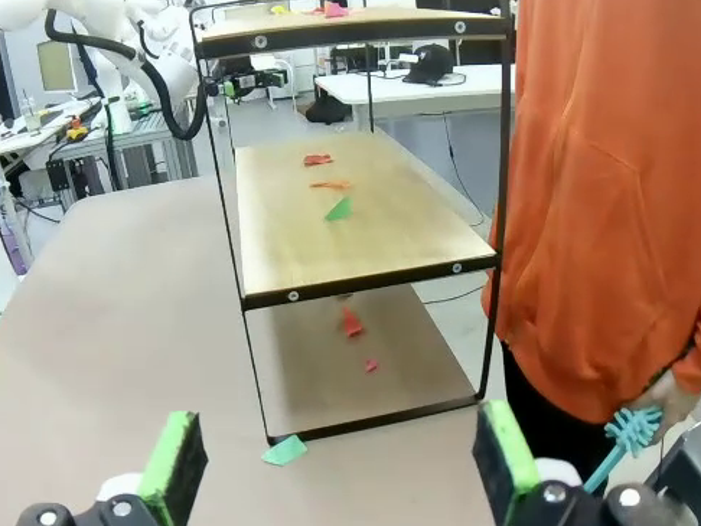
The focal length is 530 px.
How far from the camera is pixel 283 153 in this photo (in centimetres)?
65.9

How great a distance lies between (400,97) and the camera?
154.5 cm

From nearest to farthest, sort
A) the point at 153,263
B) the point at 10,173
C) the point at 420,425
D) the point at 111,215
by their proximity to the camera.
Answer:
the point at 420,425 < the point at 153,263 < the point at 111,215 < the point at 10,173

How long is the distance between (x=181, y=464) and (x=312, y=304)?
533mm

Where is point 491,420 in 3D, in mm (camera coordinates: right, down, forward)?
(37, 40, 128)

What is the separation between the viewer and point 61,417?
50.8cm

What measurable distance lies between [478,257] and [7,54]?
4.37 m

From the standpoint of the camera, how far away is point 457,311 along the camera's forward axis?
60.8cm

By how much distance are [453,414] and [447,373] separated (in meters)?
0.06

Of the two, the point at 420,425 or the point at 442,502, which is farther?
the point at 420,425

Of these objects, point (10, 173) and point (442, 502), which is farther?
point (10, 173)

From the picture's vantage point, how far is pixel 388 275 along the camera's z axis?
38.1 cm

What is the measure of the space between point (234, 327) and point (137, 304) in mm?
178

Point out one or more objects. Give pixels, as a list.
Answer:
- small teal brush [628, 434]

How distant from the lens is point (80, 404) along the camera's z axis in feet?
1.72

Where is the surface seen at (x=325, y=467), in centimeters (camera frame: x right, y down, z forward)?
(-1.9, 17.4, 42.5)

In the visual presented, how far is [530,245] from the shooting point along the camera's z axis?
0.58 m

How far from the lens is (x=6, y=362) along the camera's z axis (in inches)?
23.91
